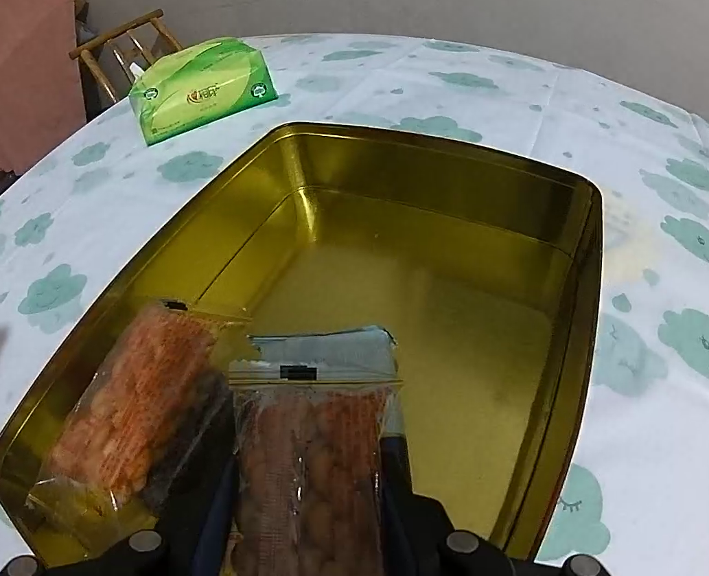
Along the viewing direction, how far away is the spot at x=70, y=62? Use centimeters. It's 145.0 centimeters away.
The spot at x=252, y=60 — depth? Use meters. Looks like 0.349 meters.
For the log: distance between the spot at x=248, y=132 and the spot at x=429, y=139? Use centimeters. About 19.9 centimeters apart.
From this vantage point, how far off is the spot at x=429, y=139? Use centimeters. Its depth is about 20.5 centimeters.
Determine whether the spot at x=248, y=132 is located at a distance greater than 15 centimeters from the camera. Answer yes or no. Yes
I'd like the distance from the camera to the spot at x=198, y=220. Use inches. Its depth is about 7.6 inches.
